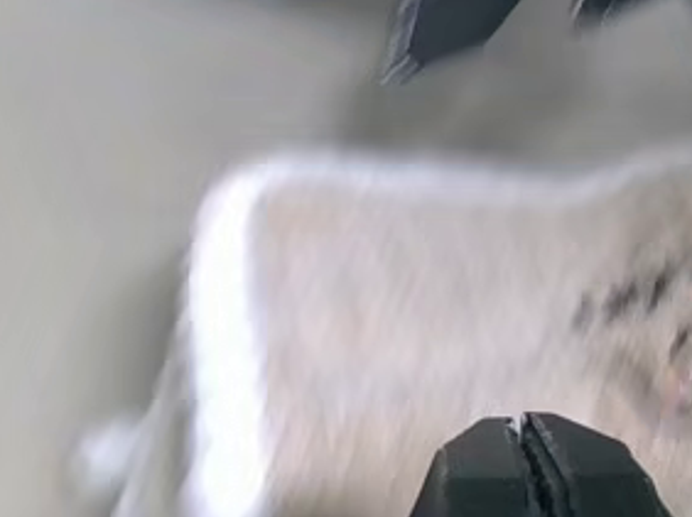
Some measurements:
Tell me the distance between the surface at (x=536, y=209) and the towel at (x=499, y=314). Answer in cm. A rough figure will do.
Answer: 3 cm
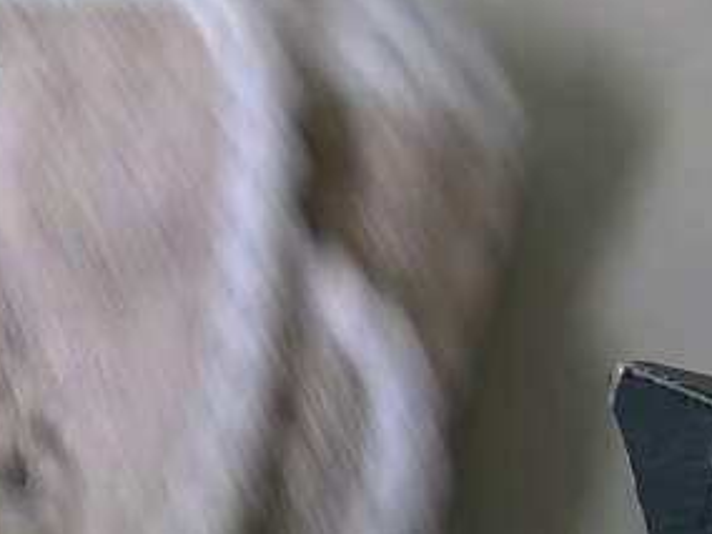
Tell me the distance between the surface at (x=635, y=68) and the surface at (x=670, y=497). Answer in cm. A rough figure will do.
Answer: 8 cm
